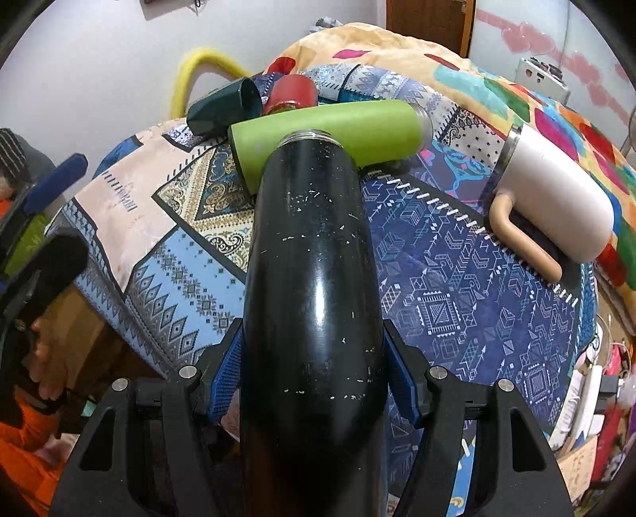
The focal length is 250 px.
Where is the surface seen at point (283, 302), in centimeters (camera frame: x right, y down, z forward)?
(-1.0, 1.3, 8.5)

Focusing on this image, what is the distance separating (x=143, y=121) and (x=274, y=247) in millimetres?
1274

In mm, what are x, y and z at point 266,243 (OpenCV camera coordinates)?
(-18, -9, 101)

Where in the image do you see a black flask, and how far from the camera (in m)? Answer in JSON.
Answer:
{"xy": [313, 254], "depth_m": 0.092}

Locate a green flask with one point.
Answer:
[330,127]

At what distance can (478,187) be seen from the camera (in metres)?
0.198

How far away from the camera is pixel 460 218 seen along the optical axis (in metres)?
0.180

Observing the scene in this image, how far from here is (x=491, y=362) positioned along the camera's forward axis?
12.2 cm

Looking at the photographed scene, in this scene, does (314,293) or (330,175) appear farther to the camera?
(330,175)

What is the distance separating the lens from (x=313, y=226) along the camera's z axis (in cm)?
9.8

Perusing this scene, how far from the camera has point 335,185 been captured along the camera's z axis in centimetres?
11.2

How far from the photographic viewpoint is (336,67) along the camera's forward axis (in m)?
0.422

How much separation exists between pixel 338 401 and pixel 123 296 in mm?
215

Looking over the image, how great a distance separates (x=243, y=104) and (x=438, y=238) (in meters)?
0.263

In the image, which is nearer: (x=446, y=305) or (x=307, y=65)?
(x=446, y=305)

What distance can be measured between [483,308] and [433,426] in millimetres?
130

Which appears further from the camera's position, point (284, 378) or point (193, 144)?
point (193, 144)

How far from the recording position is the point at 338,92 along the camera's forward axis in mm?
418

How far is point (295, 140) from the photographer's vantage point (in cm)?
13.0
